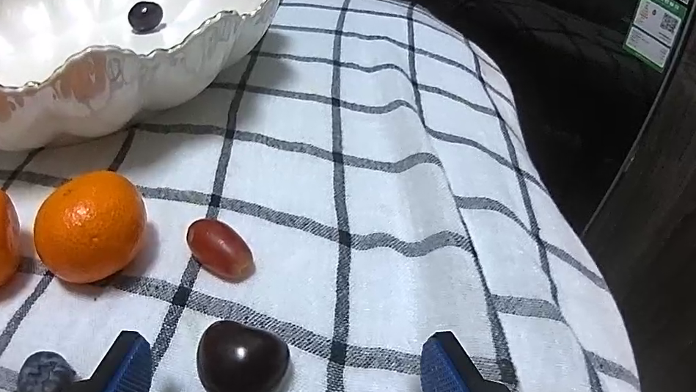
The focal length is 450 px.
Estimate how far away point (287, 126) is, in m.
0.248
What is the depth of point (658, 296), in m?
0.338
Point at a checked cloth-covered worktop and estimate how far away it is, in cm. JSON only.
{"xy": [353, 222], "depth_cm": 19.5}
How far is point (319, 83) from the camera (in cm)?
28.4
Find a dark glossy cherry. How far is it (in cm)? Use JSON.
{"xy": [241, 365], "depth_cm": 12.7}
